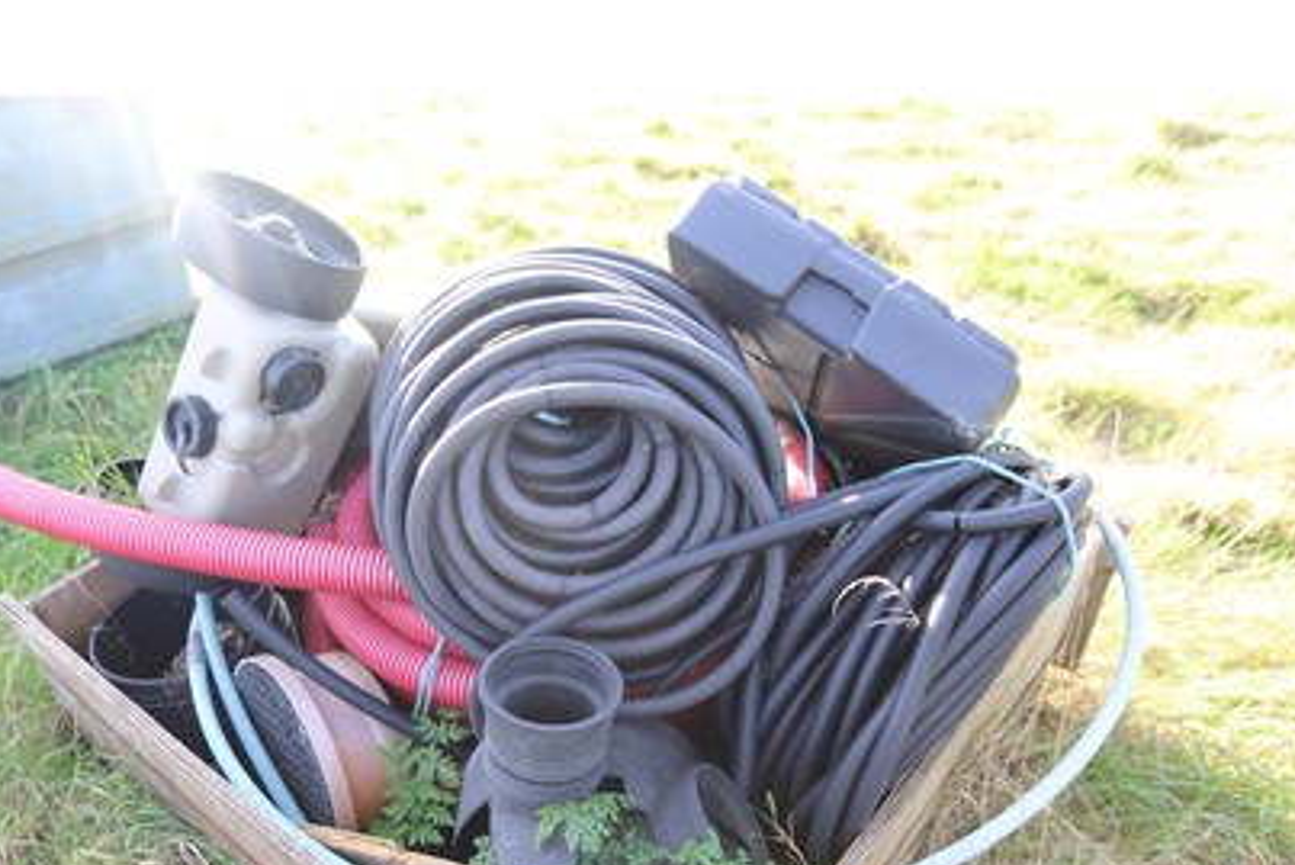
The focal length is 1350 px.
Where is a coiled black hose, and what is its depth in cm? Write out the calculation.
Pixel: (875, 625)
Opposite edges: (734, 754), (1087, 477)
Size in pixels = √((1087 − 734)² + (754 − 477)²) = 449 px
Physical size ≈ 49.5 cm
Depth = focal length × physical size ÷ size in pixels = 1350 × 49.5 ÷ 449 = 148.8 cm
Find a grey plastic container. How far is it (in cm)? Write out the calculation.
Pixel: (843, 332)
Opposite edges: (686, 217), (988, 435)
Size in pixels = √((988 − 686)² + (435 − 217)²) = 372 px
Physical size ≈ 44.2 cm
Depth = focal length × physical size ÷ size in pixels = 1350 × 44.2 ÷ 372 = 160.4 cm
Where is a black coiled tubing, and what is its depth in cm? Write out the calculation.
Pixel: (580, 467)
Opposite edges: (448, 291), (734, 673)
Size in pixels = √((734 − 448)² + (673 − 291)²) = 477 px
Physical size ≈ 52.5 cm
Depth = focal length × physical size ÷ size in pixels = 1350 × 52.5 ÷ 477 = 148.6 cm
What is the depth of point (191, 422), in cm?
170.1
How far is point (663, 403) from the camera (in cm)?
139.1
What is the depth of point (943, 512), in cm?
149.0
